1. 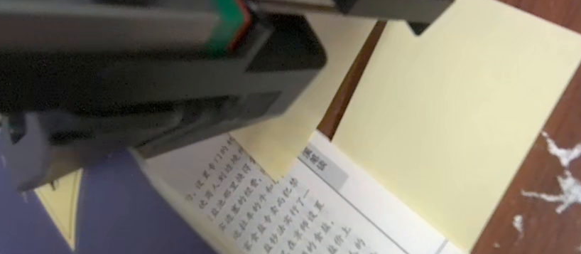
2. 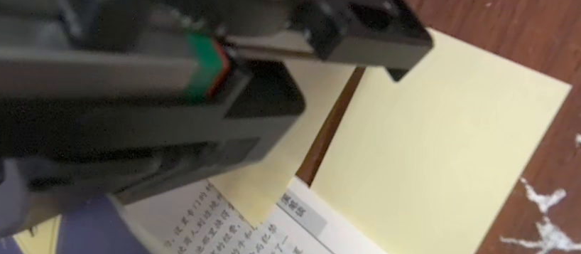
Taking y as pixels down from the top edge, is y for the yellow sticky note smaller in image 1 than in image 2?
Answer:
Yes.
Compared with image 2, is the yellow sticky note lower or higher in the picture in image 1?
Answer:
Higher.
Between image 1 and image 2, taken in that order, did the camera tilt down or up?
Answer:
Up.
